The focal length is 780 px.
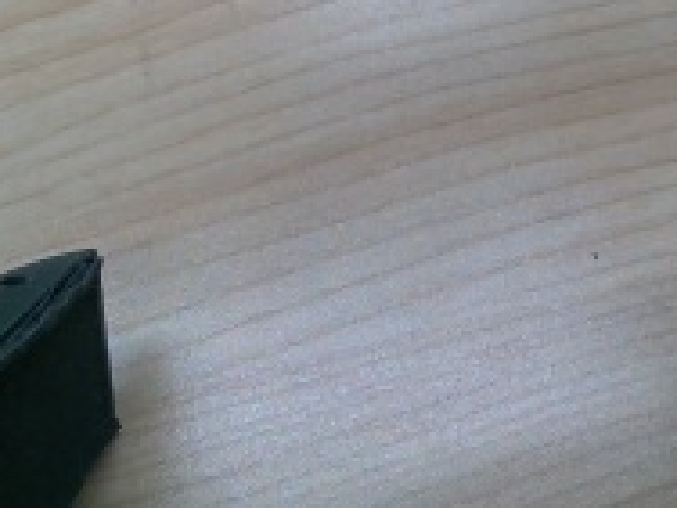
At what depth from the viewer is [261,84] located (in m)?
0.125

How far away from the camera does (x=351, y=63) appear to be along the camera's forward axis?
0.126 metres

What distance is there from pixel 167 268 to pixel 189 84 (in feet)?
0.107

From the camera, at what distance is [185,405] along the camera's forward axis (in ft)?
0.334

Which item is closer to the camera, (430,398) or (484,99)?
(430,398)

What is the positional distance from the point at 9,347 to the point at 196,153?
2.12 inches

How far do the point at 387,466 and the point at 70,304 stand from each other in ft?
0.140

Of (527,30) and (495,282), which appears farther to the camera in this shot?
(527,30)

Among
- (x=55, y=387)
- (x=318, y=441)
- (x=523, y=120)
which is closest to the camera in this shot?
(x=55, y=387)

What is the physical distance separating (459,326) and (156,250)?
0.144 feet

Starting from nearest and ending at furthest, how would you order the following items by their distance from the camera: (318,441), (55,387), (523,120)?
(55,387), (318,441), (523,120)

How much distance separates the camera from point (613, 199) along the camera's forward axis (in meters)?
0.113

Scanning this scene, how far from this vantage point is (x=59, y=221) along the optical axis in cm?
11.5

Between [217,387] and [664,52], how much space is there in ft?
0.291

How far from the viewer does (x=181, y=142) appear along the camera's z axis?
12.1 cm

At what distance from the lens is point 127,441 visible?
0.100 metres

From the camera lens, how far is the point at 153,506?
0.316 feet

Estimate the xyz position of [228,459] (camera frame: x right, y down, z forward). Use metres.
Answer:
(-0.014, 0.026, 0.098)

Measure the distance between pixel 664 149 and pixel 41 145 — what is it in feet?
0.312

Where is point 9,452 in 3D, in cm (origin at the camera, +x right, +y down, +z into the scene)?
(-2.9, 1.8, 7.1)

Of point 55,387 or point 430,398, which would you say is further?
point 430,398

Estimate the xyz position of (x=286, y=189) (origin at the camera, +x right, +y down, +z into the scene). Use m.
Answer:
(-0.008, -0.010, 0.116)

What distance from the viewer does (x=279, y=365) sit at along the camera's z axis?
104 mm
